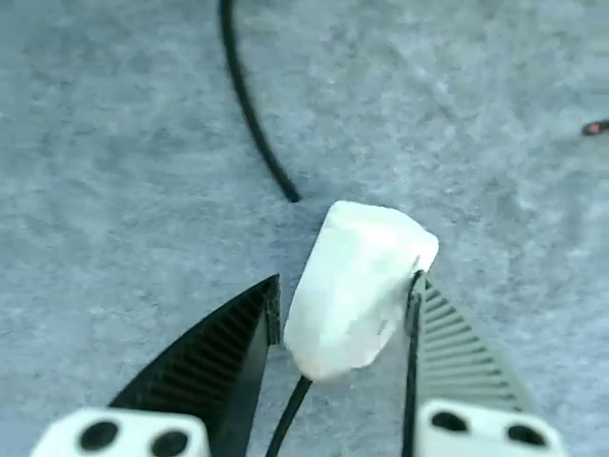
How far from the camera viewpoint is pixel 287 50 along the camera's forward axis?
0.115 metres

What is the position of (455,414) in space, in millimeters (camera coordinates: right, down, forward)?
(26, 32, 75)

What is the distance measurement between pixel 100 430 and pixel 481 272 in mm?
115

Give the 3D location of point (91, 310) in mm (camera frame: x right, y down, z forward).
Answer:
(-73, 28, 148)

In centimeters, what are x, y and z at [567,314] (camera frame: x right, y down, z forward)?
(8.8, 2.9, 14.5)

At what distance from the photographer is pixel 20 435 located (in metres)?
0.172

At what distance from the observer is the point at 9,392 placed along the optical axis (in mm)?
163

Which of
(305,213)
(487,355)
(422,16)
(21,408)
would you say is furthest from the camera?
(21,408)

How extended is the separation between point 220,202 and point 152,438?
0.075 meters

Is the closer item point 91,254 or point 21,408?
point 91,254

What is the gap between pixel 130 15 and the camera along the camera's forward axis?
11.2 cm

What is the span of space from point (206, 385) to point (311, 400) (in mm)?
84

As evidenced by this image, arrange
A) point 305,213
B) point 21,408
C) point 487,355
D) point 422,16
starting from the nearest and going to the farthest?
point 487,355 < point 422,16 < point 305,213 < point 21,408

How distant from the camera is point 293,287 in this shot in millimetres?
143

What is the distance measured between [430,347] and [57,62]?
0.120 m

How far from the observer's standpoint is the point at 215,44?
0.114 meters

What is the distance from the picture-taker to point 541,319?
0.478ft

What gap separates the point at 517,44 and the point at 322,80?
0.170 feet

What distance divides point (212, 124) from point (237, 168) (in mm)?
14

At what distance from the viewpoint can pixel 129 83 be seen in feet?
0.388

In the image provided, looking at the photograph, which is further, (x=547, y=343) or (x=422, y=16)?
(x=547, y=343)

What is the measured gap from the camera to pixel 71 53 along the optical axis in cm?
11.5

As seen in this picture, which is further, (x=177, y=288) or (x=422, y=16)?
(x=177, y=288)
